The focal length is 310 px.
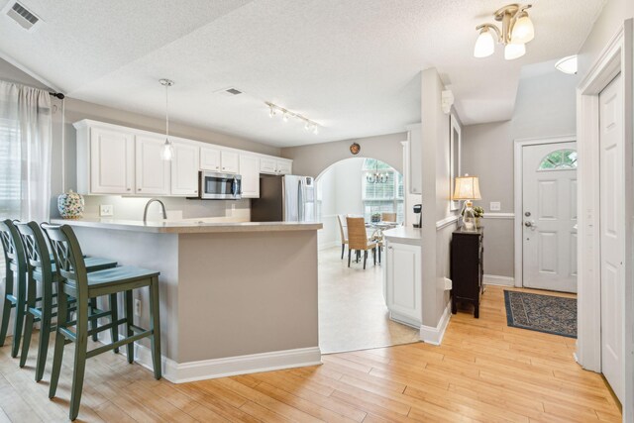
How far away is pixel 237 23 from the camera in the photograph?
6.45 ft

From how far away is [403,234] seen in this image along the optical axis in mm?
3057

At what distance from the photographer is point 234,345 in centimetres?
211

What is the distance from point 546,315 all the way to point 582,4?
2.82m

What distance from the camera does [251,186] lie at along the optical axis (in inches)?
204

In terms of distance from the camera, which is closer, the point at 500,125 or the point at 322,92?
the point at 322,92

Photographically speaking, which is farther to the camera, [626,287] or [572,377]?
[572,377]

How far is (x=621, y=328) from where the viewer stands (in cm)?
168

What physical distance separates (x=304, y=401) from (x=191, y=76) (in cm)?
271

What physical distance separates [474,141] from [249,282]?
4014 mm

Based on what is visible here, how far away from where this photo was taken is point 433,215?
2.62 metres

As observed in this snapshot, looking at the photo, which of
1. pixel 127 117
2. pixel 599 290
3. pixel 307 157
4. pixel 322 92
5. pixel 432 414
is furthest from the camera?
pixel 307 157

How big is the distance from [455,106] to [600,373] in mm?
2841

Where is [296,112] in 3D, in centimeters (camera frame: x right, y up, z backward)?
(-25, 124, -388)

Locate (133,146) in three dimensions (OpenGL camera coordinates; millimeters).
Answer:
(-2070, 736, -3500)

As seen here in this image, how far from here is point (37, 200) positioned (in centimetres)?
290

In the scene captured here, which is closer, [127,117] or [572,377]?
[572,377]

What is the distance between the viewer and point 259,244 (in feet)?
7.07

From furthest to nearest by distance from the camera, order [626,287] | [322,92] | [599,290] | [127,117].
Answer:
[127,117] → [322,92] → [599,290] → [626,287]

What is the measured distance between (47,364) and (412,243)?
2.98 metres

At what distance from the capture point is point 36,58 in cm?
266

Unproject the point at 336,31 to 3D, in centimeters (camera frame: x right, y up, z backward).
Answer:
(13, 119, -205)

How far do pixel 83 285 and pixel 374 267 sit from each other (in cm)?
452
